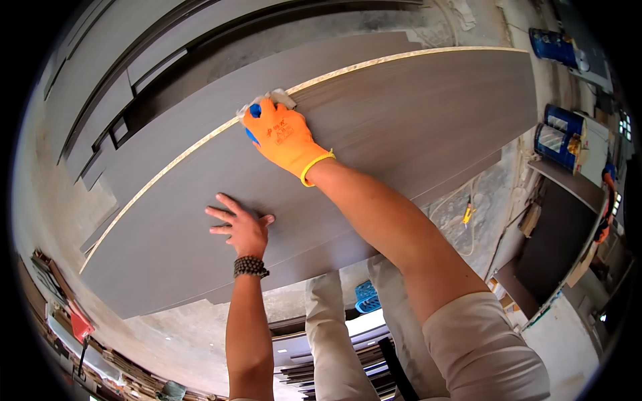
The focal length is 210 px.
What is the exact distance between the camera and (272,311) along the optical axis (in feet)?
3.628

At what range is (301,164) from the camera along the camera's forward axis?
362 millimetres

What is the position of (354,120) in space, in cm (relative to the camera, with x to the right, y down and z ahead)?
(5.8, -18.8, 42.6)

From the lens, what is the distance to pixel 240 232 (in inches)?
16.73

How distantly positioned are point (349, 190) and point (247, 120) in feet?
0.743

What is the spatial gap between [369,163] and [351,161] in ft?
0.151

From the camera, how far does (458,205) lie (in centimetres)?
102.7

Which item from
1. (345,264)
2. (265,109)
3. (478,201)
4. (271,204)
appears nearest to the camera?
(265,109)

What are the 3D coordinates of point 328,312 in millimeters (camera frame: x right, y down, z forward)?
(2, 306, 533)

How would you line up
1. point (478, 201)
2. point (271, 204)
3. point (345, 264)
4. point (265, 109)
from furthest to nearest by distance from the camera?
1. point (478, 201)
2. point (345, 264)
3. point (271, 204)
4. point (265, 109)

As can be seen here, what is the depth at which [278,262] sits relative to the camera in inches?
22.97

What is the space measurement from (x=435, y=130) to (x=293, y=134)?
0.385m

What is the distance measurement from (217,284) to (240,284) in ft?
1.054

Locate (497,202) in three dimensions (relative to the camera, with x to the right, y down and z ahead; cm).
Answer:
(126.5, -2.5, 114.1)

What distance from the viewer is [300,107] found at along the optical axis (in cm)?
39.5

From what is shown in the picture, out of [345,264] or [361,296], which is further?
[361,296]

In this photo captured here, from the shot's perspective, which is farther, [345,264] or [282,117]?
[345,264]

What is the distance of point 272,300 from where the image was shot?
105.3cm

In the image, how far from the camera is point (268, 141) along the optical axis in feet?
1.130

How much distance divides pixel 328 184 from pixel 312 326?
43.0 centimetres

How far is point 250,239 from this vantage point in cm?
41.4

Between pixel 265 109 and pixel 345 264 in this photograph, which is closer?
pixel 265 109

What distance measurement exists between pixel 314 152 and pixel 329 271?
19.28 inches
